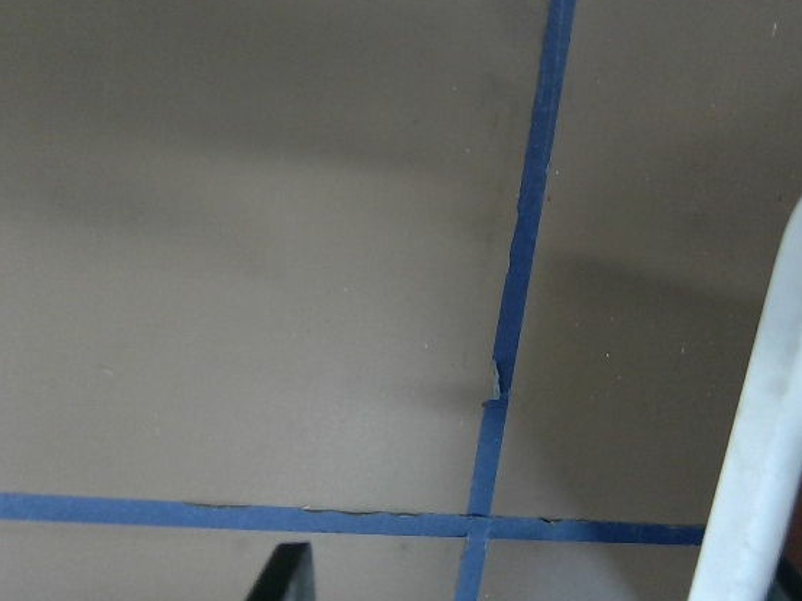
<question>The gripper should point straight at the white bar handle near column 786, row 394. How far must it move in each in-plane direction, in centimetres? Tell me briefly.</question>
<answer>That's 5.2 centimeters to the right and 4.4 centimeters up.</answer>
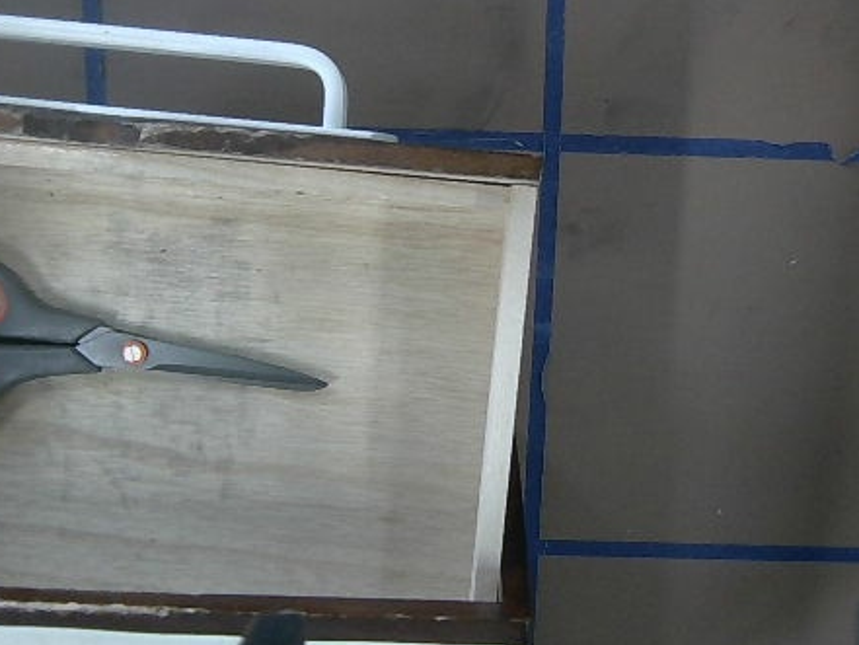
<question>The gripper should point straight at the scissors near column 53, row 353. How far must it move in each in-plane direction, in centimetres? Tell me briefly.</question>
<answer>That's 19.8 centimeters to the left and 1.5 centimeters up.</answer>
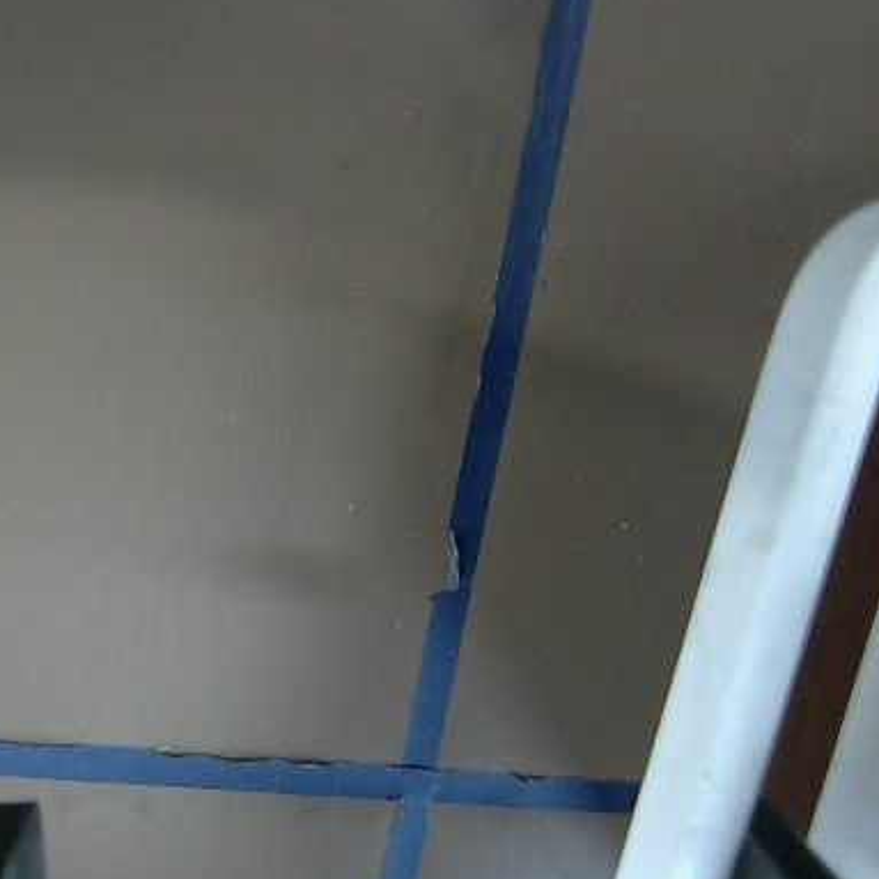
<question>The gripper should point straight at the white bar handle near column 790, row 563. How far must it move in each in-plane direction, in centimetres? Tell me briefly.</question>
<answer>That's 5.4 centimeters to the right and 4.3 centimeters up.</answer>
